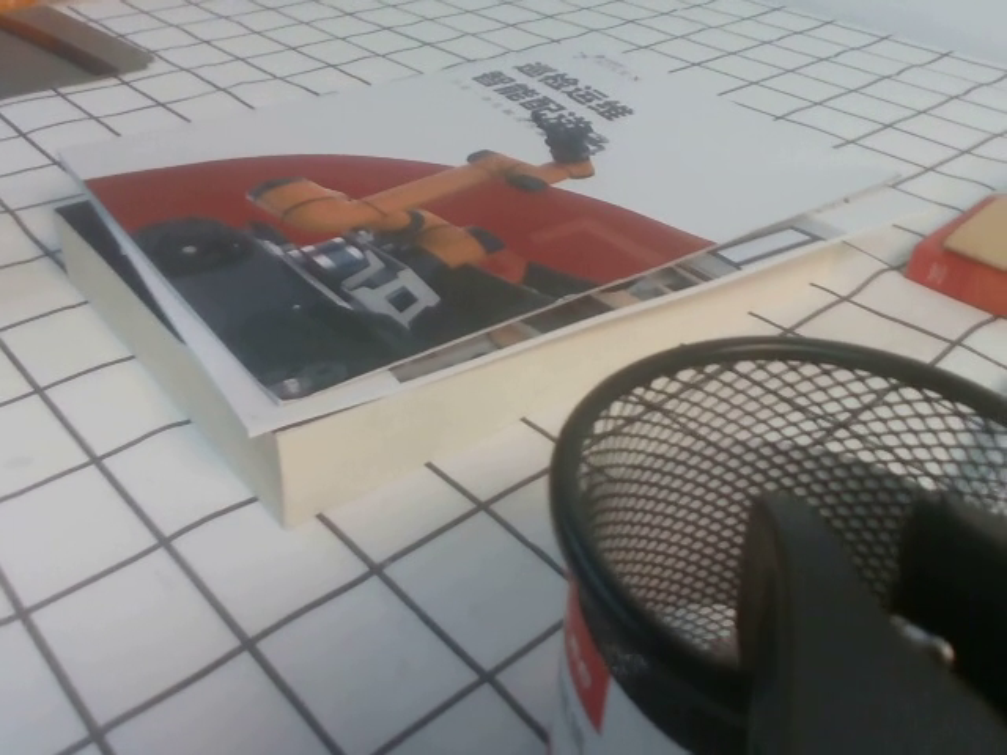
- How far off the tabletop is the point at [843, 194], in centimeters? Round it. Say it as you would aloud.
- four centimetres
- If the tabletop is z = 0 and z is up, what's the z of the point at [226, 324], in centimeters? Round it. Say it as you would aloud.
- four centimetres
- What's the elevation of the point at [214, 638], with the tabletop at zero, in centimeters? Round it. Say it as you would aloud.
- zero centimetres
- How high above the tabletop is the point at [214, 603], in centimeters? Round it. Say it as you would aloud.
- zero centimetres
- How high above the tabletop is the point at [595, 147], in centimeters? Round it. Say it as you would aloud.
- four centimetres
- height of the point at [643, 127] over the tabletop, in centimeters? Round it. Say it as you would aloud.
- four centimetres
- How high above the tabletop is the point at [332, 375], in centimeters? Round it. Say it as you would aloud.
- four centimetres
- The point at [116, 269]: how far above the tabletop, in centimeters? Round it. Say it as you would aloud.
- three centimetres
